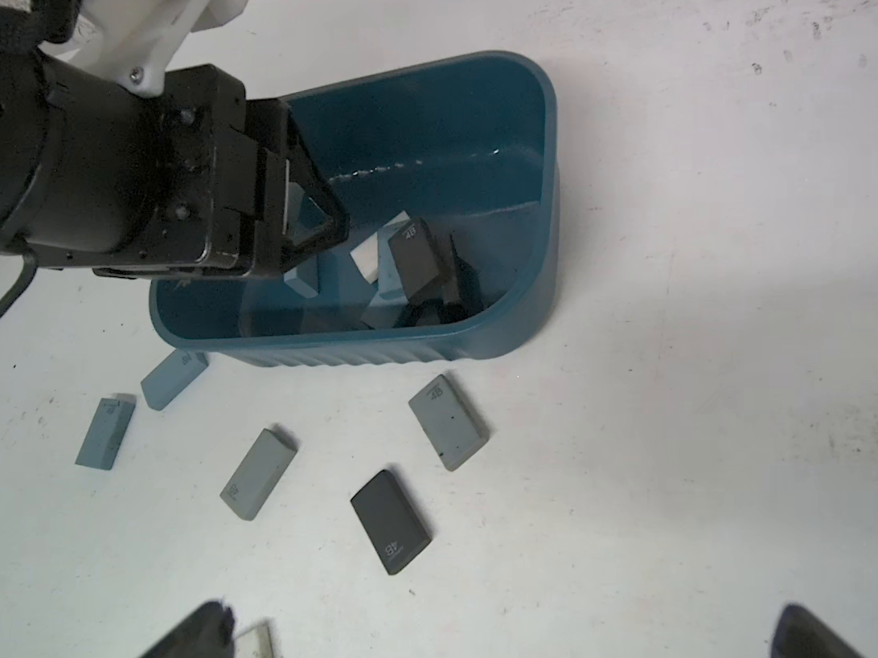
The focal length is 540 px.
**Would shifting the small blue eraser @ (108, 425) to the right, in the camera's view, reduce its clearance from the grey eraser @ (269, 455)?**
yes

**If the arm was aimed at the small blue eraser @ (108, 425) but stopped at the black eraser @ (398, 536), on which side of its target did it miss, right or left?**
right

